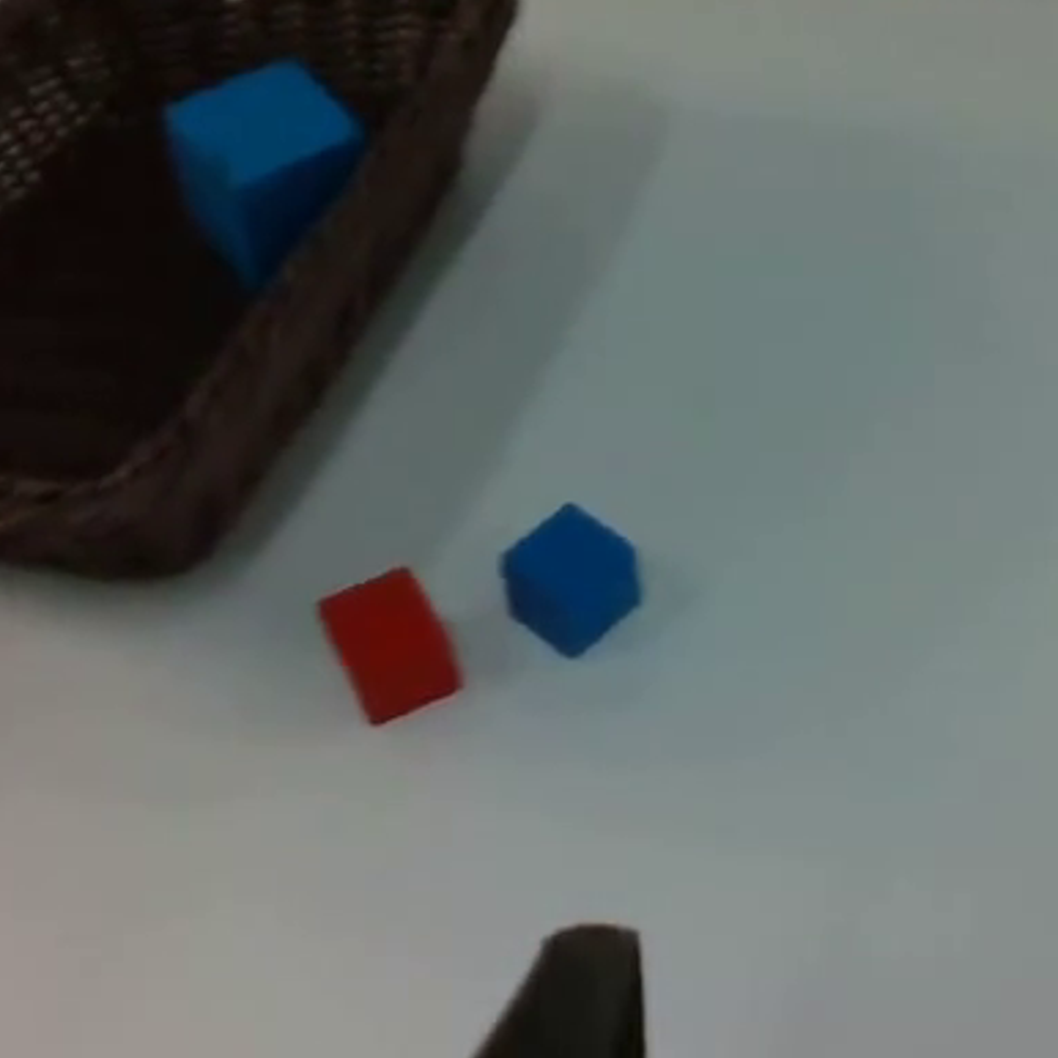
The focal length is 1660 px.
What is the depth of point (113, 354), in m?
0.57
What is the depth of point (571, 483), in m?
0.54
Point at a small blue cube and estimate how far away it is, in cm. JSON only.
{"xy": [566, 579], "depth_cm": 47.6}
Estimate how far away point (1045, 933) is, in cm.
42.7
